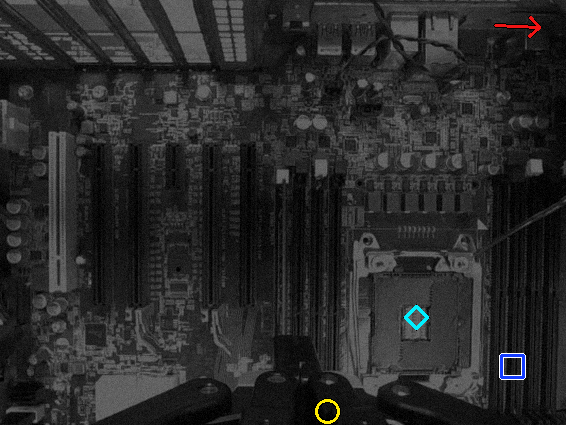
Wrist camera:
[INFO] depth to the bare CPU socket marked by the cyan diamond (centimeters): 24.1
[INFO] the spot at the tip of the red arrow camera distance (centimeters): 22.5
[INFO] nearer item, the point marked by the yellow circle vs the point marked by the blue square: point marked by the yellow circle
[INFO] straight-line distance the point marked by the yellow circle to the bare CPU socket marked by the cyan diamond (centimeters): 16.2
